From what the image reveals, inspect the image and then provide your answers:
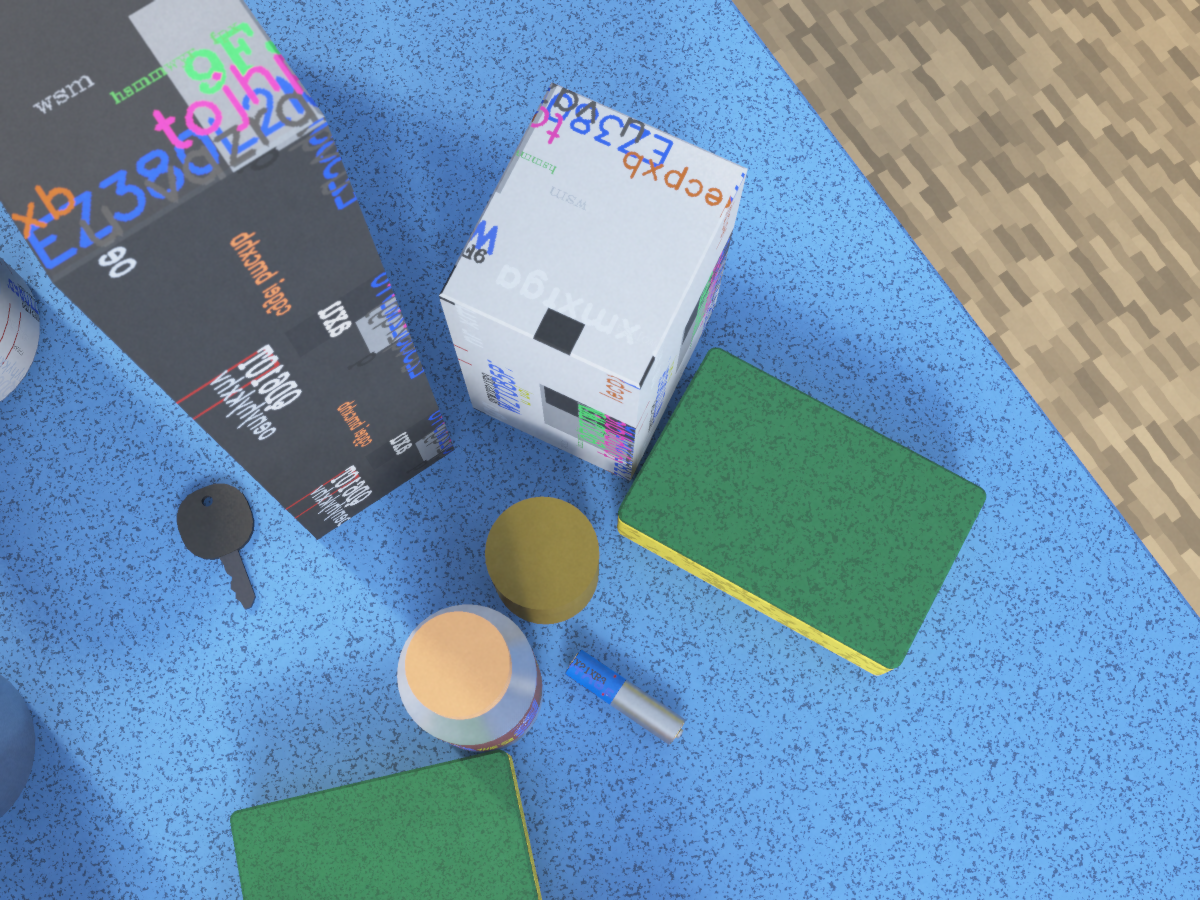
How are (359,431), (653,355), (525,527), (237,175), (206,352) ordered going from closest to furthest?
1. (237,175)
2. (206,352)
3. (653,355)
4. (359,431)
5. (525,527)

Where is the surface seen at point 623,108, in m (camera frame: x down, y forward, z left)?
(-0.132, 0.589, -0.009)

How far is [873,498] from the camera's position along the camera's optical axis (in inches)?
20.53

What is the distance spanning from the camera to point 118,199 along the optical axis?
0.28 meters

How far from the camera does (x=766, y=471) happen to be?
52.4cm

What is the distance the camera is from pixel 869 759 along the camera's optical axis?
53.3cm

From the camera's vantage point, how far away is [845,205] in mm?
580

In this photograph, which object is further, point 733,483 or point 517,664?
point 733,483

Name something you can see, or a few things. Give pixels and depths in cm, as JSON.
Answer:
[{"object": "battery", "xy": [625, 697], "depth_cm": 52.7}]

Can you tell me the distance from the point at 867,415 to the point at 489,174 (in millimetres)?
169

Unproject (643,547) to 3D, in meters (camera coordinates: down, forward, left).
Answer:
(0.035, 0.550, -0.016)

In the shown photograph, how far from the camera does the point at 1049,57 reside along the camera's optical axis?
151.2 centimetres

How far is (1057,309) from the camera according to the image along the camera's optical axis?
4.763 ft

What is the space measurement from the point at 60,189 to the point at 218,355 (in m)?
0.08

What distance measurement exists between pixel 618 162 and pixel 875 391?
0.537 feet

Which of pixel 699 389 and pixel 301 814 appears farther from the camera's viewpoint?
pixel 699 389

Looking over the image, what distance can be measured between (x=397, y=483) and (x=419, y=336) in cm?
5.8

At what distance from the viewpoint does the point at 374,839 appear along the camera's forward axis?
496 millimetres
